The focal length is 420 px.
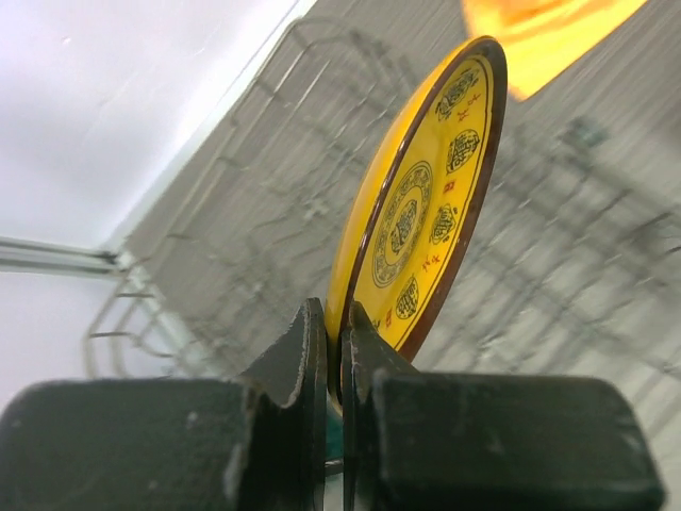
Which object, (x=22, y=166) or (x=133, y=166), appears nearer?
(x=22, y=166)

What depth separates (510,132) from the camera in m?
0.41

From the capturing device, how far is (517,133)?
0.40 meters

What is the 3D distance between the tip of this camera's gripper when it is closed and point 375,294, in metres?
0.03

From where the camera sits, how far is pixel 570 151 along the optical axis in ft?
1.26

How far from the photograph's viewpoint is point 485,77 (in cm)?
16.7

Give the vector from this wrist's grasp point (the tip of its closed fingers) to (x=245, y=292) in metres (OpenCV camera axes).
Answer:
(-0.108, 0.022, 0.337)

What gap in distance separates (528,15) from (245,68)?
1.089ft

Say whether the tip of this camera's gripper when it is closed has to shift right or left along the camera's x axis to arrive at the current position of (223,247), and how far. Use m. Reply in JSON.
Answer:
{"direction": "left", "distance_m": 0.139}

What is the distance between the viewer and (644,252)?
1.164 ft

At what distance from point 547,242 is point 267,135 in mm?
331

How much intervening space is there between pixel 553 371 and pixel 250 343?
31.2 cm

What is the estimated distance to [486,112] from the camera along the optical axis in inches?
7.38

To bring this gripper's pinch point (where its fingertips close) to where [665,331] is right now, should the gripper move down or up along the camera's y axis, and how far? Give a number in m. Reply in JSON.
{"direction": "down", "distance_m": 0.043}

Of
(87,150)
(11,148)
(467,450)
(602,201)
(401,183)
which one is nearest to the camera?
(467,450)

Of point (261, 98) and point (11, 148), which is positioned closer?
point (11, 148)

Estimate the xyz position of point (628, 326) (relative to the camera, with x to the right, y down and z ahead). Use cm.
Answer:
(24.5, 5.8, 35.3)

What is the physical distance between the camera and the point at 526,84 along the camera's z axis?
1.319ft

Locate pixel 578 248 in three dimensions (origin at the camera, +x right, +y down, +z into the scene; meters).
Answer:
(0.213, -0.008, 0.373)

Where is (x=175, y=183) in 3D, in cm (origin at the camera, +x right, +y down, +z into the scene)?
(-21.9, -9.7, 54.8)

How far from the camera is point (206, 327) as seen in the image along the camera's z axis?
499mm

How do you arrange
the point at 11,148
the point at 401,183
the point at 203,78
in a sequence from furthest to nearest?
1. the point at 203,78
2. the point at 11,148
3. the point at 401,183

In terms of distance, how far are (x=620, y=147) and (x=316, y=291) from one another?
320mm

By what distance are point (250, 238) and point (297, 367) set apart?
0.42 metres

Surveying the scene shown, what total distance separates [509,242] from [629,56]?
0.20 metres

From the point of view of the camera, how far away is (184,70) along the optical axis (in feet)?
1.61

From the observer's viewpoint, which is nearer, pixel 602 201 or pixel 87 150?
pixel 602 201
